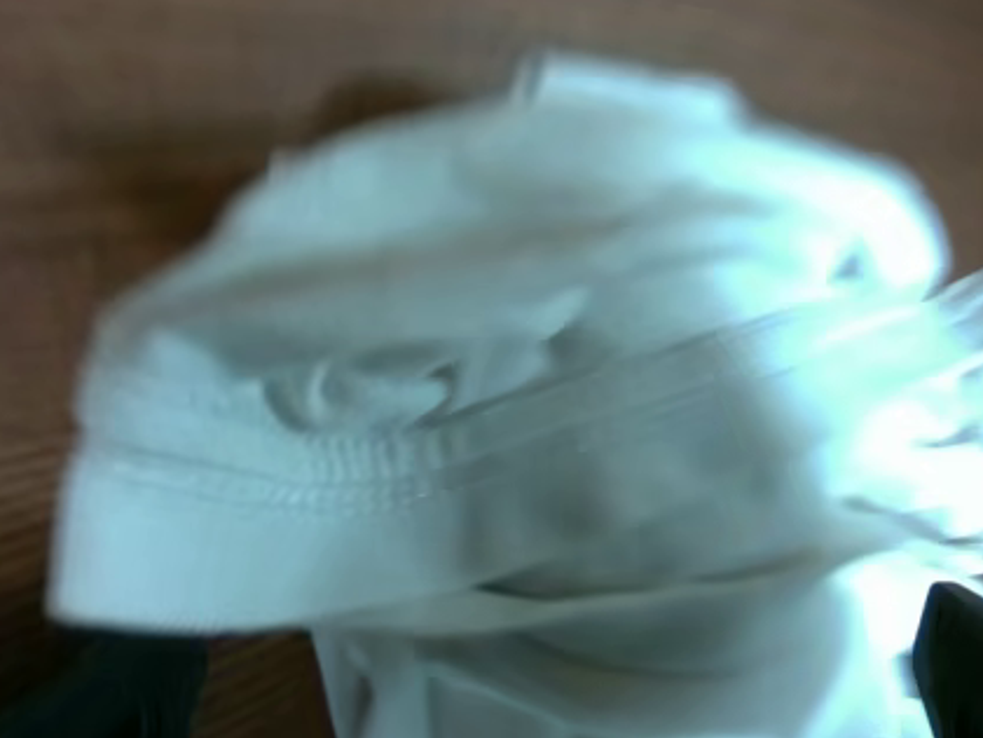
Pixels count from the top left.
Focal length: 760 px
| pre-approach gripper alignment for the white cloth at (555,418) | left 0.000 meters; up 0.019 meters |
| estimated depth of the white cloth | 0.102 meters |
